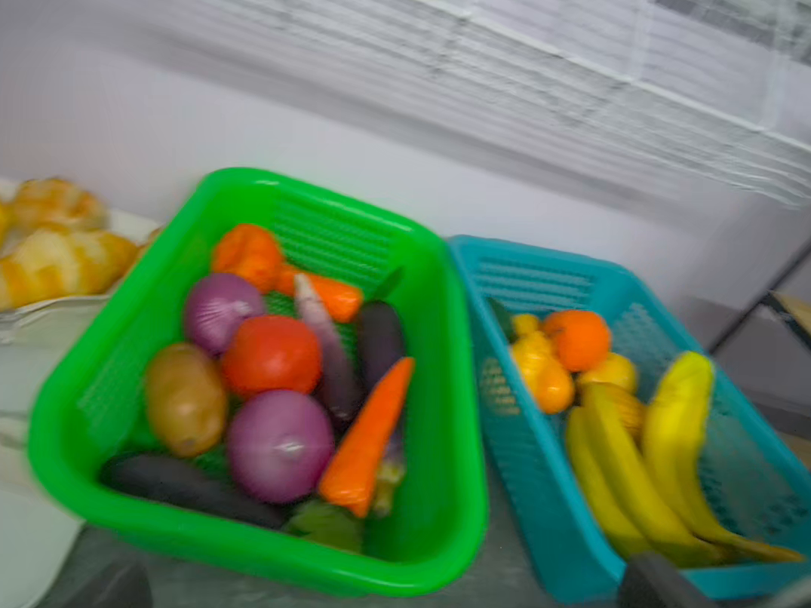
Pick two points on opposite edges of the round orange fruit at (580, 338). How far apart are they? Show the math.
Actual size ≈ 6.3 cm
Edges: (565, 311), (596, 366)
Size in pixels = √((596 − 565)² + (366 − 311)²) = 63 px
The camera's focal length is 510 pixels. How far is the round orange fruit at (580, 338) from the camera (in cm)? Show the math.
Depth = focal length × actual size / size in pixels = 510 × 6.3 / 63 = 51.0 cm
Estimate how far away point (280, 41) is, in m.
0.475
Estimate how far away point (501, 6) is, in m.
0.455
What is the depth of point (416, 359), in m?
0.475
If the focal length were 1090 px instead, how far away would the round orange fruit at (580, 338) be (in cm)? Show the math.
Depth = focal length × actual size / size in pixels = 1090 × 6.3 / 63 = 109.0 cm
